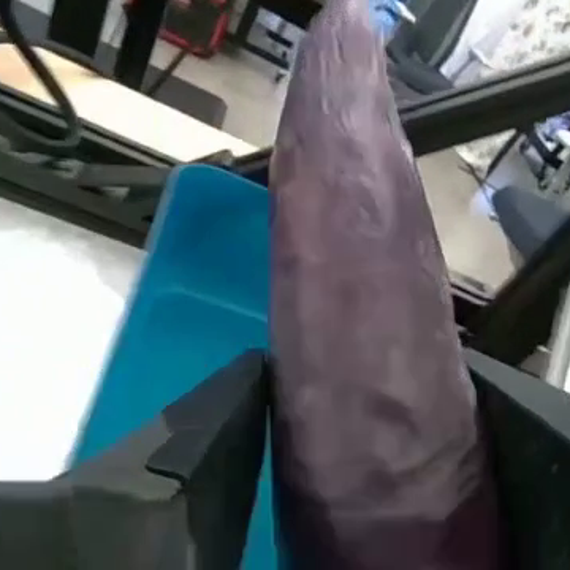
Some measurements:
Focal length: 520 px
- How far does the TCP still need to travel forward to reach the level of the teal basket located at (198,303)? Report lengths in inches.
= 5.6
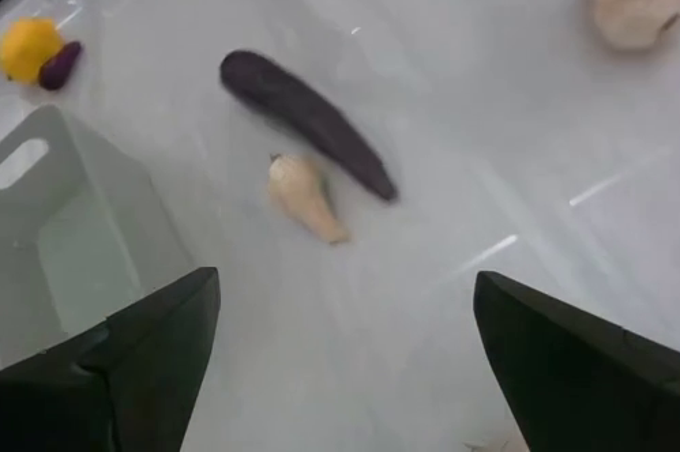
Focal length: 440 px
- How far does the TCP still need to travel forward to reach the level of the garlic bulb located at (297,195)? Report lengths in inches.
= 6.7
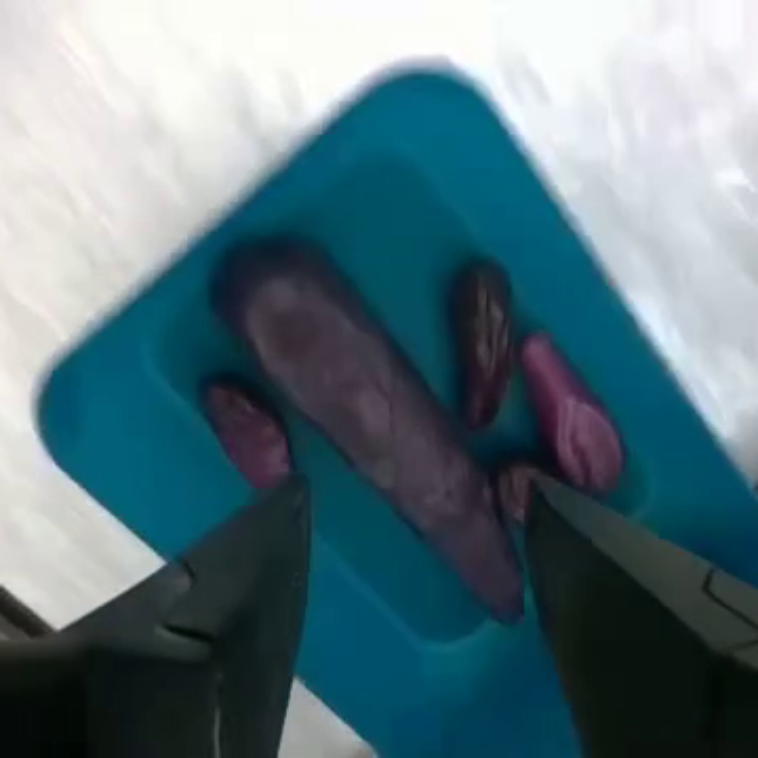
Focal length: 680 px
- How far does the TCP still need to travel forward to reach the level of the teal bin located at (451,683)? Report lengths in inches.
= 3.5
